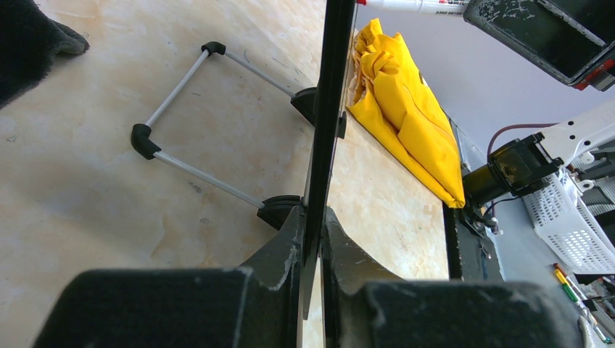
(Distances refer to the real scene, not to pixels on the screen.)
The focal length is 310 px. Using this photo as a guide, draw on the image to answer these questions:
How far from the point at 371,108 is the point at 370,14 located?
1.331ft

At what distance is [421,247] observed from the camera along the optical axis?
0.39 m

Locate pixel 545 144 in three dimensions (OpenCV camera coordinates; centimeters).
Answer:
(36.2, -4.6, 48.1)

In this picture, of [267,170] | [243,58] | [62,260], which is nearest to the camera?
[62,260]

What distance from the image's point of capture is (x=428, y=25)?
71.0 centimetres

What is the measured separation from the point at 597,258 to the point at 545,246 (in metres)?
0.15

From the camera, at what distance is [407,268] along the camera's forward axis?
1.132 feet

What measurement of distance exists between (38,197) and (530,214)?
103.5 centimetres

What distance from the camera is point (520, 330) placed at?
3.0cm

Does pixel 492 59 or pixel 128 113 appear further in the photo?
pixel 492 59

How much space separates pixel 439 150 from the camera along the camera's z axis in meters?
0.48

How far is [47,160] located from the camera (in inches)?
6.48

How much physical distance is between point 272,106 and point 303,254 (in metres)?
0.24

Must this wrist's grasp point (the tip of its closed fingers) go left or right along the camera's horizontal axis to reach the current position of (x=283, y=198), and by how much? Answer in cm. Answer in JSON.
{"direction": "left", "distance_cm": 2.2}

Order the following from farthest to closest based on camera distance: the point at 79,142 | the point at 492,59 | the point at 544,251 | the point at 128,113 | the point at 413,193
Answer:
1. the point at 544,251
2. the point at 492,59
3. the point at 413,193
4. the point at 128,113
5. the point at 79,142

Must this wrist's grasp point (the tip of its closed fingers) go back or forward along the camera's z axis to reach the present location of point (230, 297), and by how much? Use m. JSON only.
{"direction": "back", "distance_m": 0.112}

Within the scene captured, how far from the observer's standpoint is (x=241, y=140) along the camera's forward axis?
27.1 cm

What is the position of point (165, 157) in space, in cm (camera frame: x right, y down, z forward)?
(-10.0, -1.1, 21.2)

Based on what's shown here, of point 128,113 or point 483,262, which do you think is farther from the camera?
point 483,262

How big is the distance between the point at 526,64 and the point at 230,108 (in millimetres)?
729

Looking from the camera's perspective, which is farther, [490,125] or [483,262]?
[490,125]

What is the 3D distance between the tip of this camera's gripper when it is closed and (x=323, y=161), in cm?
6.0

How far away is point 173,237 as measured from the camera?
190 mm

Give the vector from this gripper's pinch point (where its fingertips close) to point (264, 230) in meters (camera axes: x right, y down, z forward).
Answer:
(-0.037, 0.024, 0.089)

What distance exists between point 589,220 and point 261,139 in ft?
3.68

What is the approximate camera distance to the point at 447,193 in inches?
19.67

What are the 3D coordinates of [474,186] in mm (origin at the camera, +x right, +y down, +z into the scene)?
(290, 22, 557)
